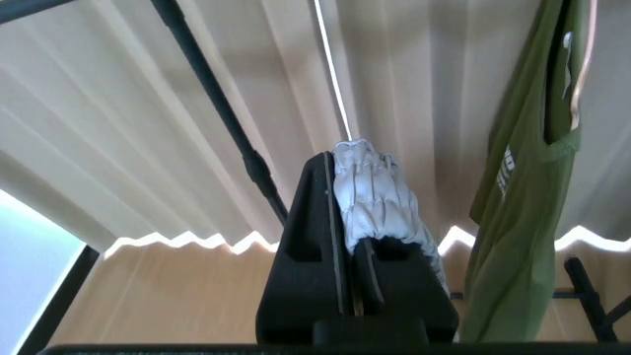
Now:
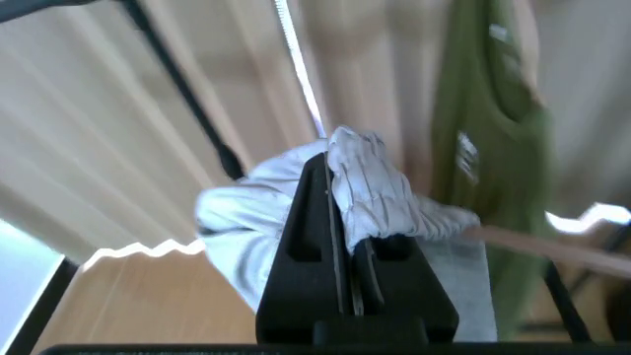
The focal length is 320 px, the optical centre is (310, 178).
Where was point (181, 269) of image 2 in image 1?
[199, 262]
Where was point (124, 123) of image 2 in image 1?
[147, 118]
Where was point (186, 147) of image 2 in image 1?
[208, 144]
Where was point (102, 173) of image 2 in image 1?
[123, 165]
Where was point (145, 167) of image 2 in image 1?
[166, 161]
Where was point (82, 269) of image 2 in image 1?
[103, 257]
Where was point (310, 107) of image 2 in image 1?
[340, 108]
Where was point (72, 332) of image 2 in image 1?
[92, 318]
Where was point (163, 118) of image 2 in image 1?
[186, 114]
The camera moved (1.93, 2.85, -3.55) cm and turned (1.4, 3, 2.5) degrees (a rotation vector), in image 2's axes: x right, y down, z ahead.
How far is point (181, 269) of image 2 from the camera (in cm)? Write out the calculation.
Match in image 1: (199, 262)
Lens distortion: small
Corrected for the turn = (199, 262) rotated by (-1.4, -3, -2.5) degrees = (183, 277)
Parallax in y = 277 - 269 = 8 px, too small to triangulate
Depth by eye ≈ 138.7 cm
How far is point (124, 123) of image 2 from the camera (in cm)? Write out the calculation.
Match in image 1: (147, 118)
Lens distortion: small
Corrected for the turn = (147, 118) rotated by (-1.4, -3, -2.5) degrees = (124, 132)
Parallax in y = 132 - 123 = 9 px, too small to triangulate
Depth by eye ≈ 83.0 cm
